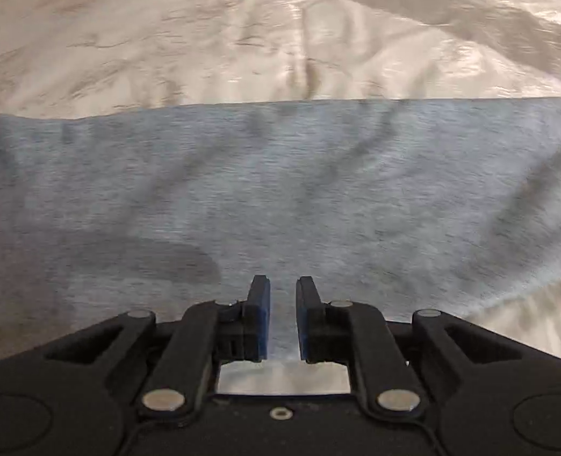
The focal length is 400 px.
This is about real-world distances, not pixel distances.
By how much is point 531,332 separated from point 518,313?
0.01 metres

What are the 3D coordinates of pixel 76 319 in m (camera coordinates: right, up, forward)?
(-0.128, -0.060, 0.224)

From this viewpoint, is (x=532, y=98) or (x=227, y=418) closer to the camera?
(x=227, y=418)

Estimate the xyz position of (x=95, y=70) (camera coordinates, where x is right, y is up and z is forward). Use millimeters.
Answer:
(-190, 156, 354)

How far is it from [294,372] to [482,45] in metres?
0.36

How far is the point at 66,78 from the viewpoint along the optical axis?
0.35 meters

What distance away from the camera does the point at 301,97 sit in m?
0.32

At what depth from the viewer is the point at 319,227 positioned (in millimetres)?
255

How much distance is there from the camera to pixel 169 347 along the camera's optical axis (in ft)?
0.25

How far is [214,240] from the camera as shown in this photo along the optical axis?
253 millimetres

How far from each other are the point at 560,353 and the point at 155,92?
0.37 m

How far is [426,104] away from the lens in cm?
30.7

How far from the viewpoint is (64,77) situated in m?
0.35

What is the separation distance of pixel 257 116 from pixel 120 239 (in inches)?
5.56

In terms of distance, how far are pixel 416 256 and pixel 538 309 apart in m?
0.09

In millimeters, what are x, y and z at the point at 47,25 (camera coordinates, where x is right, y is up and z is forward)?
(-329, 274, 436)

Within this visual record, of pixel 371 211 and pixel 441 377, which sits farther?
pixel 371 211

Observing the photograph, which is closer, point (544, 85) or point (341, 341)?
point (341, 341)

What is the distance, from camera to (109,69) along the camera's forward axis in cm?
35.2

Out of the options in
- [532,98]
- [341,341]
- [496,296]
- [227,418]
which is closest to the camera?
[227,418]

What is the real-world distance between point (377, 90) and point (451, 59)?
94 mm

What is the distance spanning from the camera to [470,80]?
319 mm

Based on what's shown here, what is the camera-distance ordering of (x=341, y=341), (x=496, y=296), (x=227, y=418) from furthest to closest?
1. (x=496, y=296)
2. (x=341, y=341)
3. (x=227, y=418)
